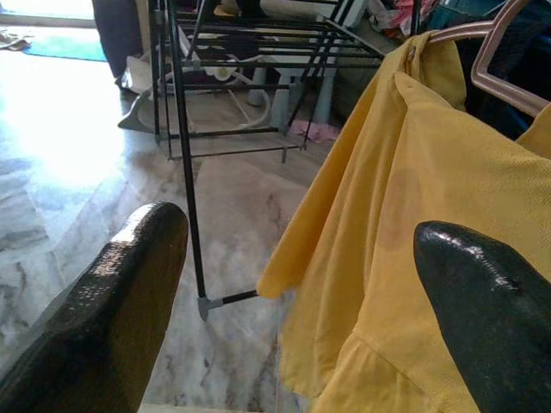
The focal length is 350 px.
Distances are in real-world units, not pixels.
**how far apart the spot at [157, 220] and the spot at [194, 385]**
Estimated: 27.5in.

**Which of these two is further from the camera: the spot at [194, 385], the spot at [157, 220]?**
That would be the spot at [194, 385].

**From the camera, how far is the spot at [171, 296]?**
3.6in.

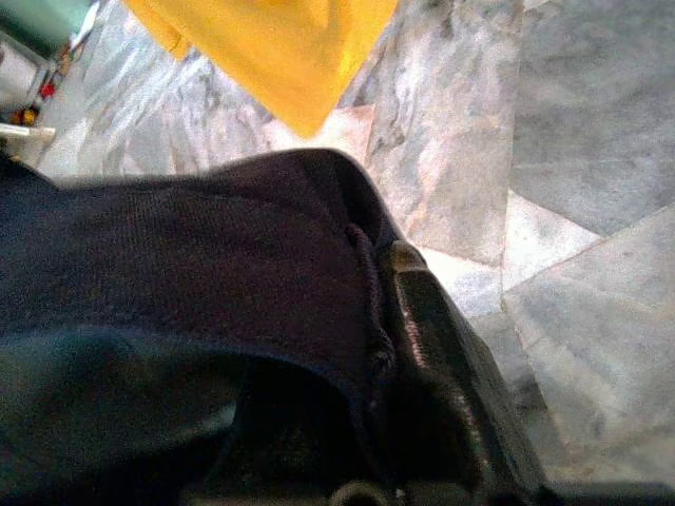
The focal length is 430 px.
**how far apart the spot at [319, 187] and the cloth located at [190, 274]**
Estimated: 1.5in.

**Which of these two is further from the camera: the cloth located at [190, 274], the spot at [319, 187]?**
That would be the spot at [319, 187].

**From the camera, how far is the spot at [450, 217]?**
31.0in.

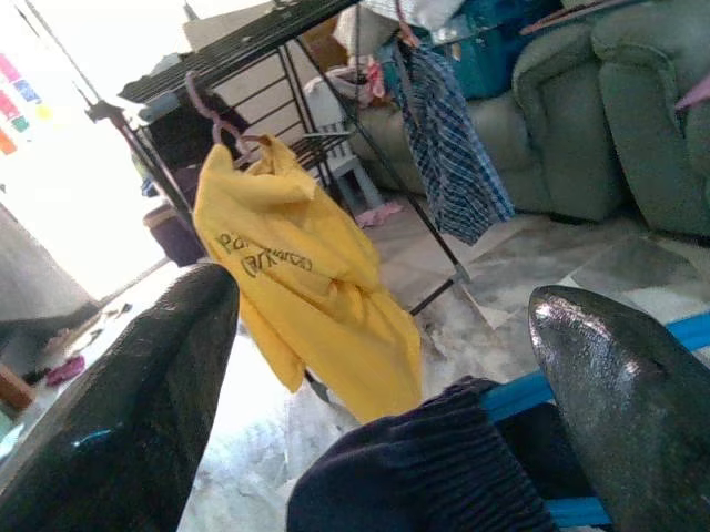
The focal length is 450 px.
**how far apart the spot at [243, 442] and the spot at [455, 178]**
Estimated: 34.4in.

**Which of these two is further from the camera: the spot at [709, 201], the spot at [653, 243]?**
That would be the spot at [653, 243].

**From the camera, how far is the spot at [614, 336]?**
2.9in.

